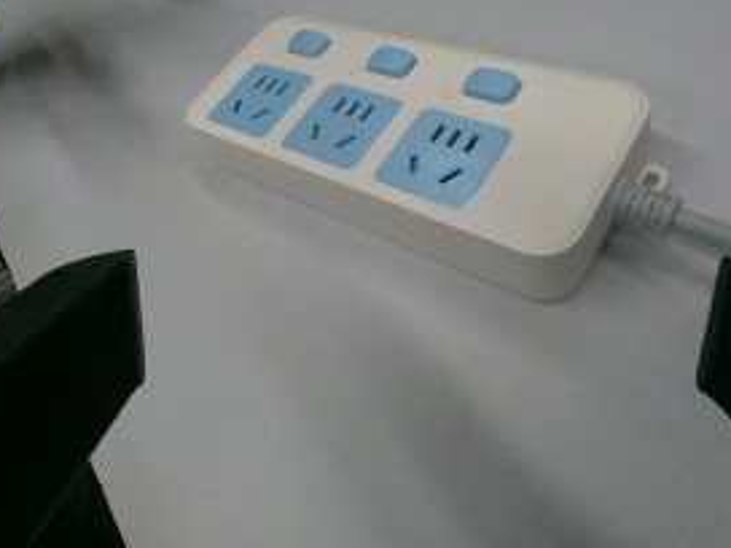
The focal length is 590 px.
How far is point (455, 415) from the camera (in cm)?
16.8
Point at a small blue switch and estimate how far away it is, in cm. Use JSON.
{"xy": [310, 41], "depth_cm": 24.0}
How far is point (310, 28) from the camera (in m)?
0.25
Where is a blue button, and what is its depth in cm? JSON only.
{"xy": [493, 84], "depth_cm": 19.5}
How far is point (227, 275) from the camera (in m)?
0.22
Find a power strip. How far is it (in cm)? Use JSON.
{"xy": [460, 149], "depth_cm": 18.6}
